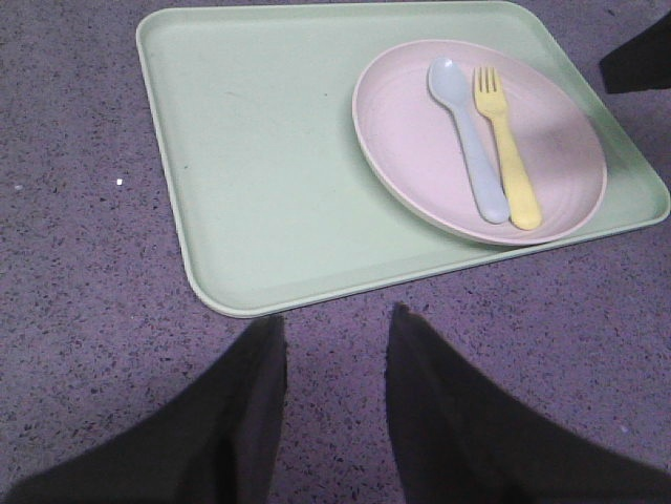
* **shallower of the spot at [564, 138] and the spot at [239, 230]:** The spot at [239, 230]
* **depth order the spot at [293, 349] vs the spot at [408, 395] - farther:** The spot at [293, 349]
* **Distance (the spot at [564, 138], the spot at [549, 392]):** 20.9 centimeters
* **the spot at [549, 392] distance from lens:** 31.9 centimeters
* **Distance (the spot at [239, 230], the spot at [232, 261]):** 2.3 centimeters
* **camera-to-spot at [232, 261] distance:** 31.9 centimeters
